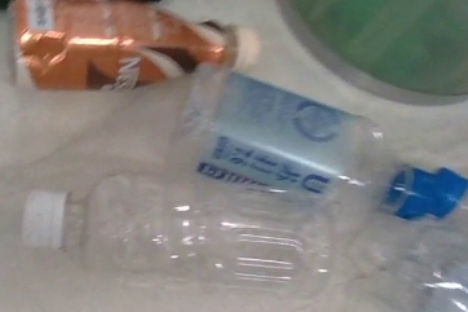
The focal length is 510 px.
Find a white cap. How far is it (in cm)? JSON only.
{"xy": [44, 216], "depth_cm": 25.7}
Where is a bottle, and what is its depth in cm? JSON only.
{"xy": [199, 231], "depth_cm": 25.5}
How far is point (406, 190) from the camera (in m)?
0.303
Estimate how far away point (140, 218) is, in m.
0.255
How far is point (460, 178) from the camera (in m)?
0.316
